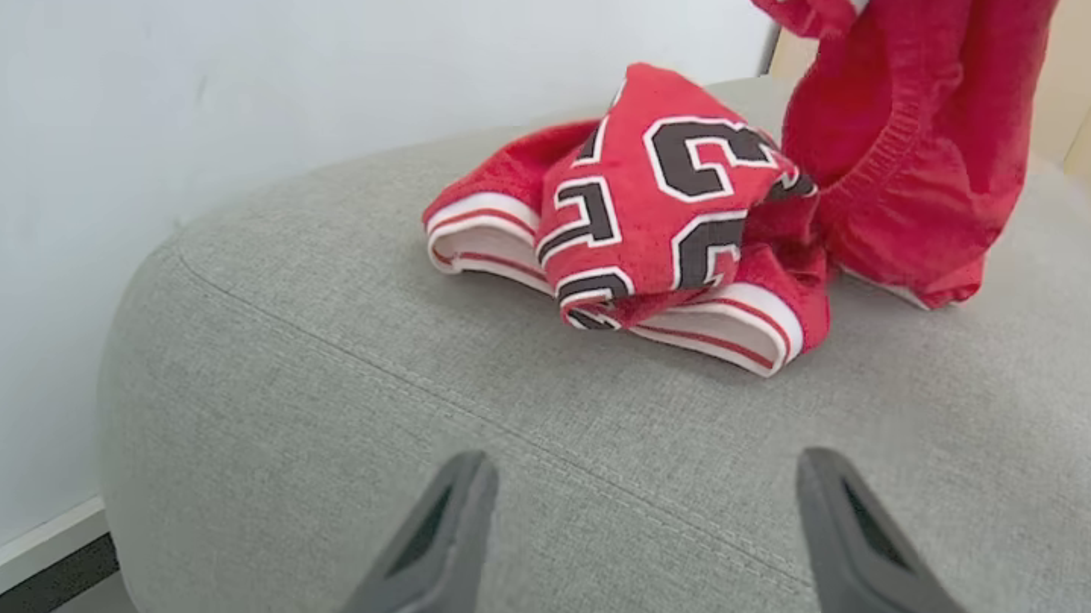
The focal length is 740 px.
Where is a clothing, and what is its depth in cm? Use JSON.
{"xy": [636, 211], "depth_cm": 26.3}
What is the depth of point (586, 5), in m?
0.840
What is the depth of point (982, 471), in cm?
30.2
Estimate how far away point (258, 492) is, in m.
0.322
